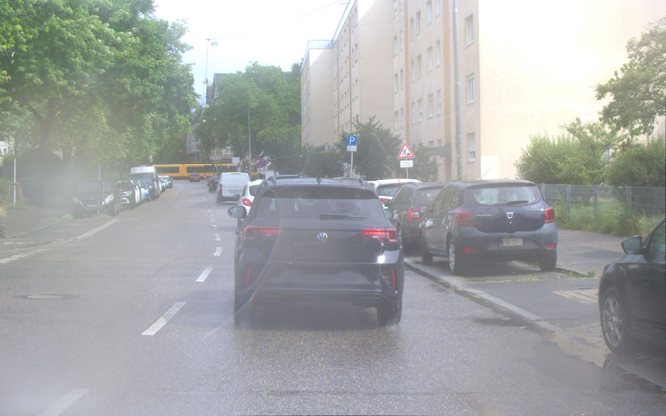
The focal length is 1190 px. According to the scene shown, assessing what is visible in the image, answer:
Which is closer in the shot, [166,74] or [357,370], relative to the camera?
[357,370]

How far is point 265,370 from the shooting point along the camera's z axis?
946 cm

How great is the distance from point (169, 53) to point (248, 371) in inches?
2142

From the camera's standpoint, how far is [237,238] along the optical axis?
11480 mm

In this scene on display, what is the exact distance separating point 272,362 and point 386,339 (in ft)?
4.77

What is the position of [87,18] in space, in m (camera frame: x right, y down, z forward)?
(-7.43, -5.62, 36.32)

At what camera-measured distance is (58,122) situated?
6382 cm

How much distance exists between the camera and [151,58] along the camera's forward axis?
6089 cm

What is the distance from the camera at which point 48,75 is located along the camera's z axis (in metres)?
34.8

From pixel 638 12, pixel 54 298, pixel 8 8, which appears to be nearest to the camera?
pixel 54 298

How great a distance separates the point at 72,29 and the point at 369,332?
25.1 metres

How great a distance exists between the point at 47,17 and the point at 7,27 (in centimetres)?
168

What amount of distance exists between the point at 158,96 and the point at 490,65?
16.8 metres

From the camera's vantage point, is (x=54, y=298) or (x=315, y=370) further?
(x=54, y=298)

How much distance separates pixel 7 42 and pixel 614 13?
3008 cm

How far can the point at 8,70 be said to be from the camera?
117ft

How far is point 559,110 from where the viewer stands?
53.8 metres

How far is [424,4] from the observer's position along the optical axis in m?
76.5

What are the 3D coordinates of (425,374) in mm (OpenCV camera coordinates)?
(759, 1355, 9497)

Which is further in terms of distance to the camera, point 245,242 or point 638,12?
point 638,12

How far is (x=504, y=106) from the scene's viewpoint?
53.7m

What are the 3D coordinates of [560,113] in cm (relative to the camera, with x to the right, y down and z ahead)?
(1037, -406, 5380)

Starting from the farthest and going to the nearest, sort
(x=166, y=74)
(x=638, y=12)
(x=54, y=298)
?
(x=166, y=74) → (x=638, y=12) → (x=54, y=298)
